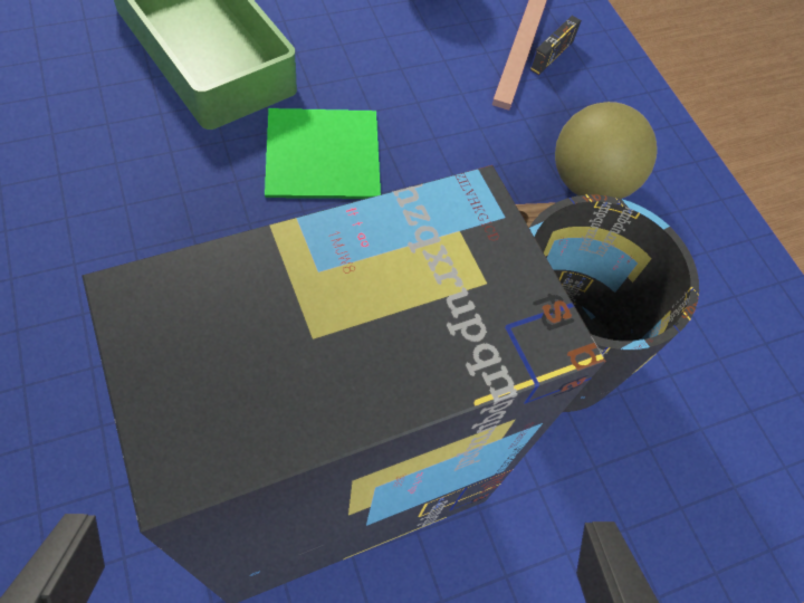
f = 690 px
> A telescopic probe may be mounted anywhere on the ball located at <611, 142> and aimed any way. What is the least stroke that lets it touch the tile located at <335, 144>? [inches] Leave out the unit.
5.1
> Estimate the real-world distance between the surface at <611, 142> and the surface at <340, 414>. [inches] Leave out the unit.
13.3
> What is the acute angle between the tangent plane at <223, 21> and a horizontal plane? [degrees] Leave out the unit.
0
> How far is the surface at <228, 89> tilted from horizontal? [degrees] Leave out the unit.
90
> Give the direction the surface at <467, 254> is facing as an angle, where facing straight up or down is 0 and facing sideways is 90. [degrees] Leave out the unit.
0
